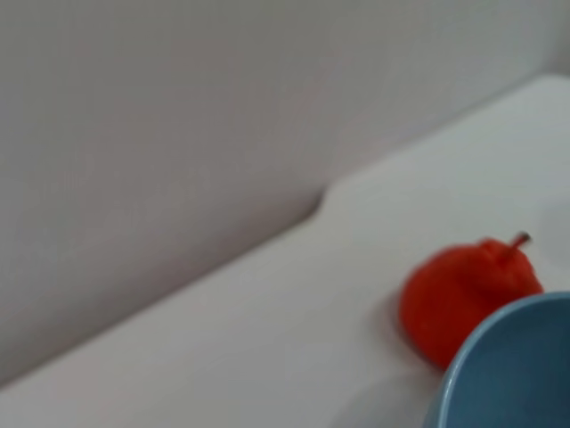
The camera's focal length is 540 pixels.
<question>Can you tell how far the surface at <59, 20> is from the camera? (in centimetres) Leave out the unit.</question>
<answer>24.7</answer>
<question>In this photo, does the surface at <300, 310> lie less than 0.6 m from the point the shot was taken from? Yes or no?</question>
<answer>Yes.</answer>
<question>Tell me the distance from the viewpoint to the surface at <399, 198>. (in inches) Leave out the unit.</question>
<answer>17.9</answer>
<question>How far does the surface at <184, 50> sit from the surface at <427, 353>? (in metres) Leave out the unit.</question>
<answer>0.220</answer>
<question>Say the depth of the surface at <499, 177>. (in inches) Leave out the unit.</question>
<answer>19.0</answer>
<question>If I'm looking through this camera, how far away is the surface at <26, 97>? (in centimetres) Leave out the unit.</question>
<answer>25.4</answer>
